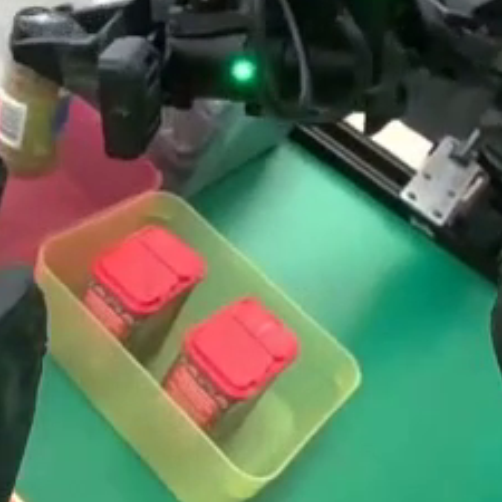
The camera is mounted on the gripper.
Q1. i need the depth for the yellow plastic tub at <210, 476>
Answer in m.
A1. around 0.388 metres

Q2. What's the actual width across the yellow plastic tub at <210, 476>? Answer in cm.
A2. around 13.9 centimetres

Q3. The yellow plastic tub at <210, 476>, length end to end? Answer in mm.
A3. around 204 millimetres

